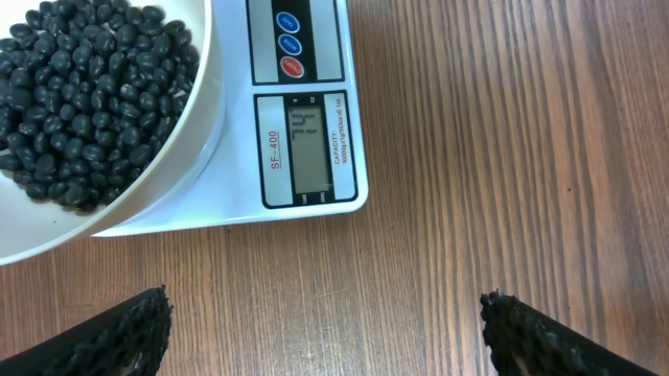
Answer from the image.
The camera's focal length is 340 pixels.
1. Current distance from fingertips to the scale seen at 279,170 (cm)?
11.7
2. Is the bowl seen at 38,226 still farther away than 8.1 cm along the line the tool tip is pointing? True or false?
false
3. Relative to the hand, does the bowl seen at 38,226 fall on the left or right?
left
